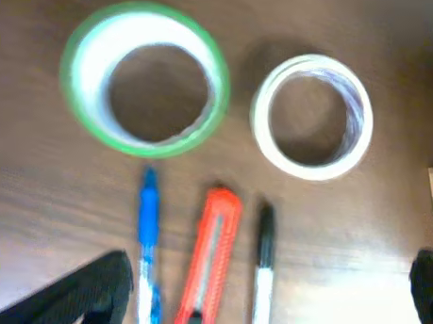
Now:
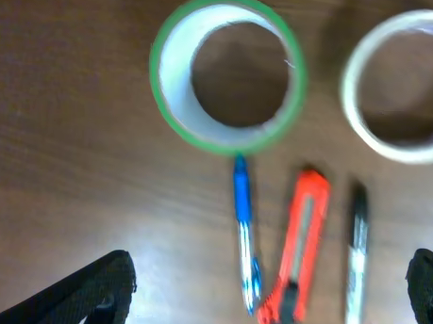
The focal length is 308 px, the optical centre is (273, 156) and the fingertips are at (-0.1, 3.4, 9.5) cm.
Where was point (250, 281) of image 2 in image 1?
[148, 315]
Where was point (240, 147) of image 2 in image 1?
[155, 150]
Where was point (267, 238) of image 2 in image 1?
[171, 263]
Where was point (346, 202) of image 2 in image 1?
[254, 221]
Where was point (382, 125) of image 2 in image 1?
[288, 146]
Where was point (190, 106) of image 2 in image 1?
[103, 111]
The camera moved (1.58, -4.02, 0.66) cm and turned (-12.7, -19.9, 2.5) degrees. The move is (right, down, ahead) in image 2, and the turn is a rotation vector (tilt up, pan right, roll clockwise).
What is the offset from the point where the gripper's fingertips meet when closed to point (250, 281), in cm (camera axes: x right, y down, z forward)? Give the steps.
Same point in image 1: (148, 315)
Lens distortion: small
With the camera's turn undone = (148, 315) rotated by (12.7, 19.9, -2.5) degrees = (271, 231)
Parallax in y = 231 - 281 = -50 px
Pixels from centre = 231 - 156 = 75 px
Depth = (focal length * move down - pixels from centre * move ahead) / parallax = (308 * (-4.02) - 75 * 0.66) / (-50) = (-1238.16 - 49.5) / (-50) = -1287.66 / (-50) = 25.8 cm
Right of the camera = (x - centre x) * depth / focal length = (250 - 273) * 25.8 / 308 = -1.9 cm
Down from the camera = (y - centre y) * depth / focal length = (281 - 156) * 25.8 / 308 = 10.5 cm
Offset = (right, down, depth) - fingertips = (-1.9, 10.5, 25.8) - (-0.1, 3.4, 9.5) = (-1.8, 7.1, 16.3) cm
Is that point where the fingertips would close? no
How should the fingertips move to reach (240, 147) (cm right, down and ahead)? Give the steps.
Same point in image 1: (155, 150)
Lens distortion: small
With the camera's turn undone = (155, 150) rotated by (12.7, 19.9, -2.5) degrees = (264, 85)
Parallax in y = 85 - 147 = -62 px
Pixels from centre = 85 - 156 = -71 px
Depth = (focal length * move down - pixels from centre * move ahead) / parallax = (308 * (-4.02) - (-71) * 0.66) / (-62) = (-1238.16 - (-46.86)) / (-62) = -1191.3 / (-62) = 19.2 cm
Right of the camera = (x - centre x) * depth / focal length = (240 - 273) * 19.2 / 308 = -2.1 cm
Down from the camera = (y - centre y) * depth / focal length = (147 - 156) * 19.2 / 308 = -0.6 cm
Offset = (right, down, depth) - fingertips = (-2.1, -0.6, 19.2) - (-0.1, 3.4, 9.5) = (-2.0, -4.0, 9.7) cm
Is that point where the fingertips would close? no
